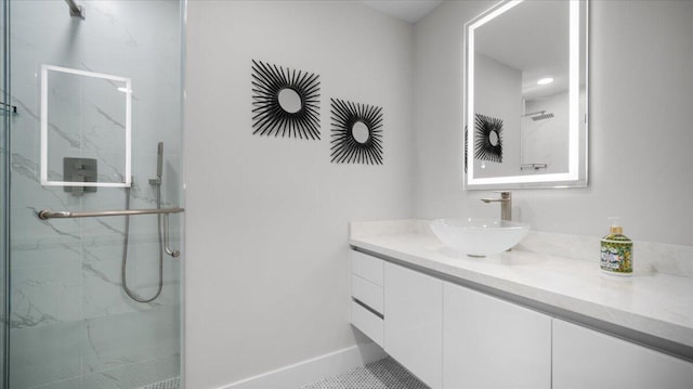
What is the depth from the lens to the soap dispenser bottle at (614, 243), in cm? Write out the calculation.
Opposite edges: (616, 218), (616, 274)
Real span across the view: about 18.6 cm
Span in the image = 274 - 218 = 56 px
Focal length: about 290 px
Depth = focal length * real span / span in the image = 290 * 18.6 / 56 = 96.3 cm
